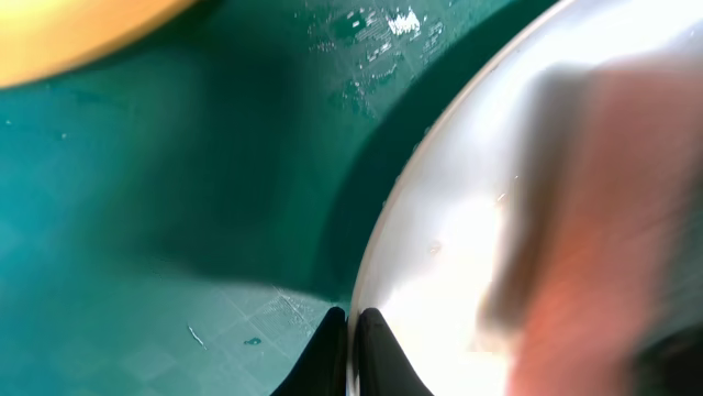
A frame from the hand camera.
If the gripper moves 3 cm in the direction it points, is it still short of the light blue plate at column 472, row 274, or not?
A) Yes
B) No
B
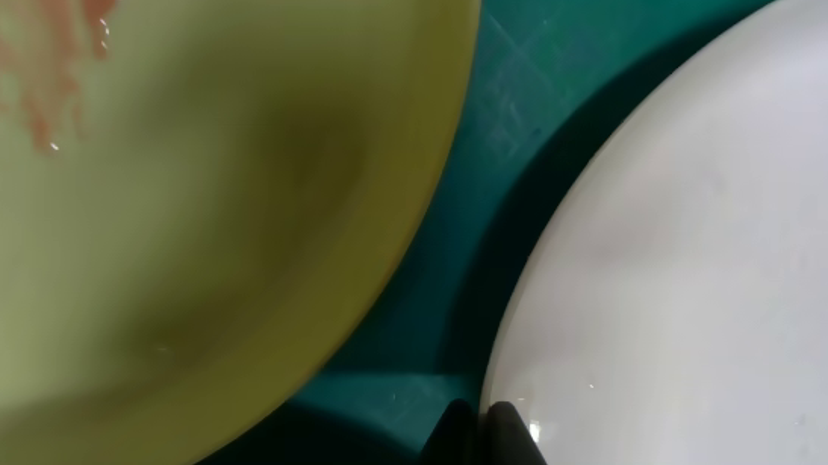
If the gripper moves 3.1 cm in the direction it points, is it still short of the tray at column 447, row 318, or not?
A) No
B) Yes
A
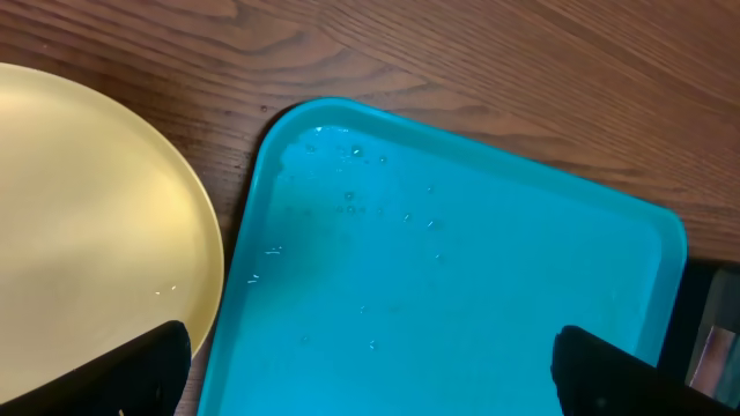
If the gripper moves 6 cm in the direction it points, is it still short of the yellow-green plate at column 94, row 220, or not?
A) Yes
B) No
A
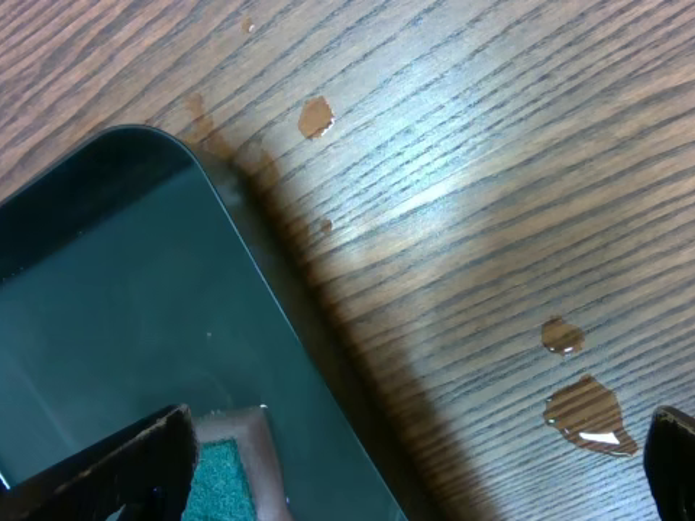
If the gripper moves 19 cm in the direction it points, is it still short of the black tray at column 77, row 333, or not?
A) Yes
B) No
B
